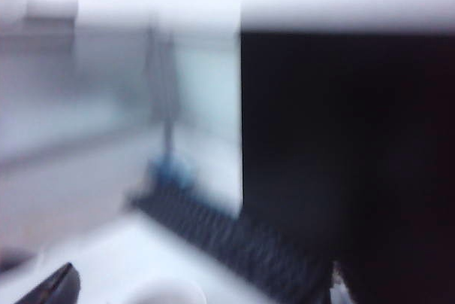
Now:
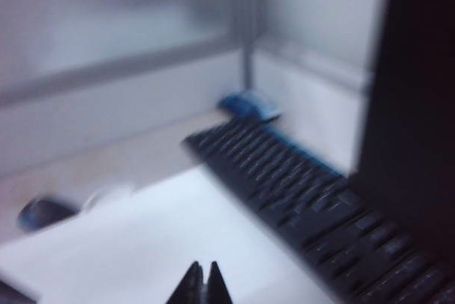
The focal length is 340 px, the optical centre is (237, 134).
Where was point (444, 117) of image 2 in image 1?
[280, 163]
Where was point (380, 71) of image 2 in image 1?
[249, 141]
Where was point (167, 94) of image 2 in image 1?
[104, 163]
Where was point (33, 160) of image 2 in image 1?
out of view
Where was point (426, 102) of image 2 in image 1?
[271, 156]
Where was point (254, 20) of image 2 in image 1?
[171, 101]
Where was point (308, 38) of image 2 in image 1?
[212, 113]
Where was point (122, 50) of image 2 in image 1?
[65, 131]
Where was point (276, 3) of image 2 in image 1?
[187, 88]
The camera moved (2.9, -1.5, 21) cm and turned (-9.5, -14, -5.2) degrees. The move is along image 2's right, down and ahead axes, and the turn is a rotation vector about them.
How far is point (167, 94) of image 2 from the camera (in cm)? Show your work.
Match in image 1: (104, 163)
Lens distortion: small
With the camera's turn undone = (104, 163) rotated by (9.5, 14, 5.2) degrees = (194, 98)
Disparity in x = 194 − 167 = 27 px
Pixels from centre = 194 − 237 = -43 px
Depth = (focal length × move right − pixels from centre × move ahead) ÷ disparity = (340 × 2.9 − (-43) × 21) ÷ 27 = (986 − (-903)) ÷ 27 = 1889 ÷ 27 = 70.0 cm
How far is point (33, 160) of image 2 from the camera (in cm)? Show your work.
Match in image 1: out of view, so can't triangulate
Depth by eye ≈ 62.5 cm
